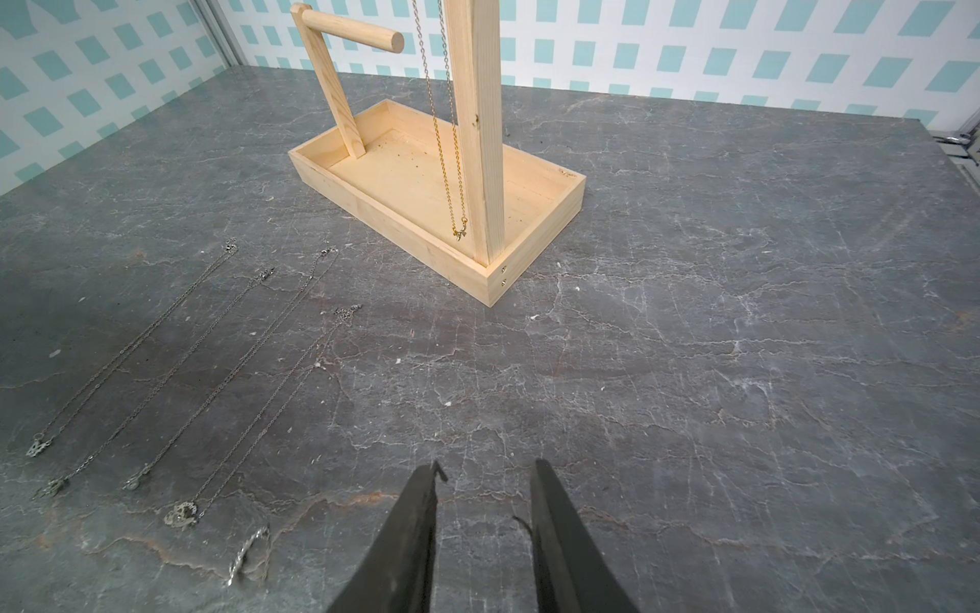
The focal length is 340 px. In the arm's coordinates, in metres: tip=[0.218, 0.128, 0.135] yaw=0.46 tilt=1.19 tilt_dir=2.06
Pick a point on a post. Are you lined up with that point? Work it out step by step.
Post: at (474, 67)
Going straight down, the gripper lands at: (500, 557)
Gap right in the image: about -0.002 m
Gap up in the image: about 0.180 m
Image right, in the arm's axes = (cos(yaw), sin(yaw)) = (cos(0.46), sin(0.46)) = (0.896, 0.444)
Image up, in the arm's axes = (-sin(yaw), cos(yaw)) = (-0.444, 0.896)
Move = gap right * image right + gap up * image up = -0.002 * (0.896, 0.444) + 0.180 * (-0.444, 0.896) = (-0.082, 0.160) m
Goal = tip + move = (0.218, 0.128) + (-0.082, 0.160) = (0.136, 0.288) m
Distance to move = sqrt((-0.082)^2 + 0.160^2) = 0.180 m
Lined up (within 0.02 m)? 0.180 >= 0.02, so no
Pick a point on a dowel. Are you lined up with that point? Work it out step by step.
Dowel: at (355, 30)
Going straight down, the gripper lands at: (500, 557)
Gap right in the image: about -0.114 m
Gap up in the image: about 0.340 m
Image right, in the arm's axes = (cos(yaw), sin(yaw)) = (cos(0.46), sin(0.46)) = (0.896, 0.444)
Image up, in the arm's axes = (-sin(yaw), cos(yaw)) = (-0.444, 0.896)
Move = gap right * image right + gap up * image up = -0.114 * (0.896, 0.444) + 0.340 * (-0.444, 0.896) = (-0.253, 0.254) m
Goal = tip + move = (0.218, 0.128) + (-0.253, 0.254) = (-0.035, 0.382) m
Distance to move = sqrt((-0.253)^2 + 0.254^2) = 0.359 m
Lined up (within 0.02 m)? 0.359 >= 0.02, so no
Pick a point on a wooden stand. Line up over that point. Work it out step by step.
Wooden stand: at (369, 162)
Going straight down, the gripper lands at: (500, 557)
Gap right in the image: about -0.157 m
Gap up in the image: about 0.386 m
Image right, in the arm's axes = (cos(yaw), sin(yaw)) = (cos(0.46), sin(0.46)) = (0.896, 0.444)
Image up, in the arm's axes = (-sin(yaw), cos(yaw)) = (-0.444, 0.896)
Move = gap right * image right + gap up * image up = -0.157 * (0.896, 0.444) + 0.386 * (-0.444, 0.896) = (-0.312, 0.276) m
Goal = tip + move = (0.218, 0.128) + (-0.312, 0.276) = (-0.094, 0.404) m
Distance to move = sqrt((-0.312)^2 + 0.276^2) = 0.417 m
Lined up already (within 0.02 m)? 0.417 >= 0.02, so no
